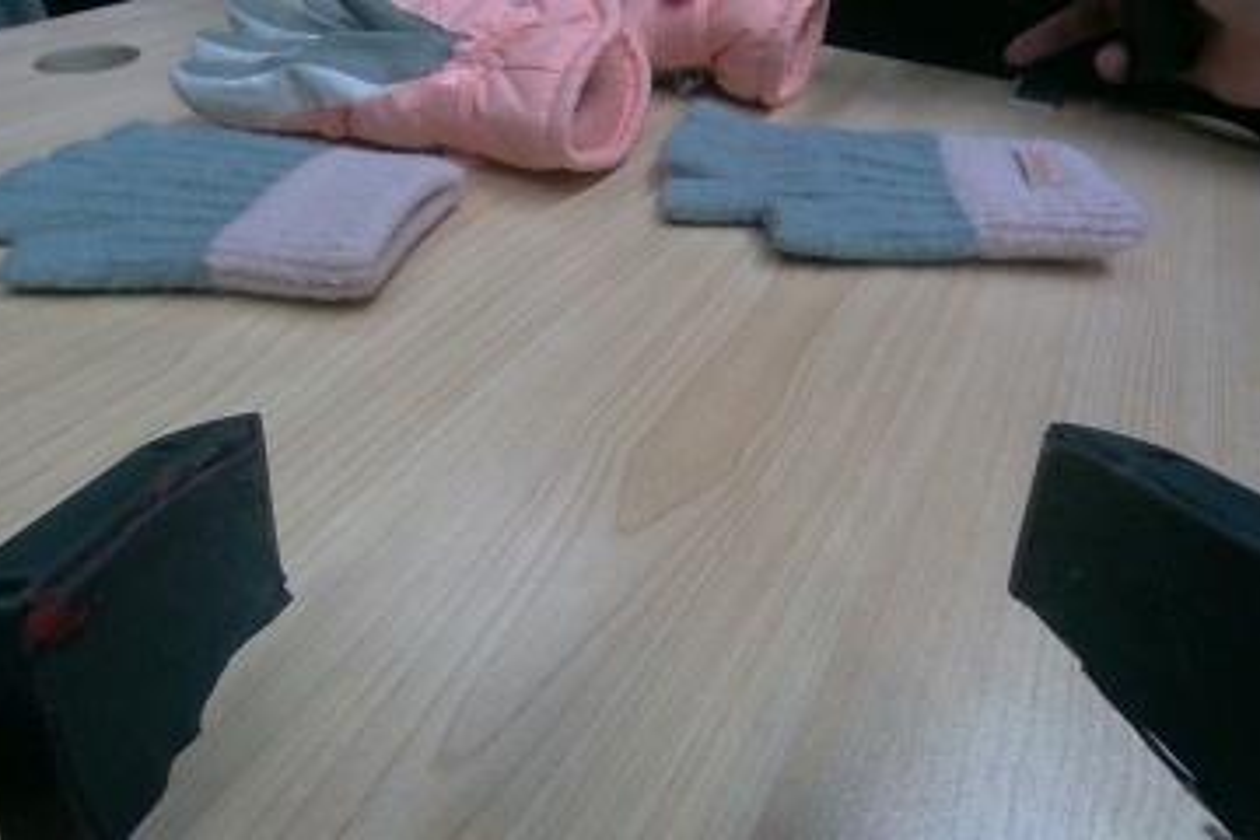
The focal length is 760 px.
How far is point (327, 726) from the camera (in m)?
0.127
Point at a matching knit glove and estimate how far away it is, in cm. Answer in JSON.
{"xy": [505, 78], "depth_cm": 26.1}
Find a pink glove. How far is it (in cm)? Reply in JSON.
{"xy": [740, 40], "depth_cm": 31.8}
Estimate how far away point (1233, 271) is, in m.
0.248
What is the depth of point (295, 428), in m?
0.183
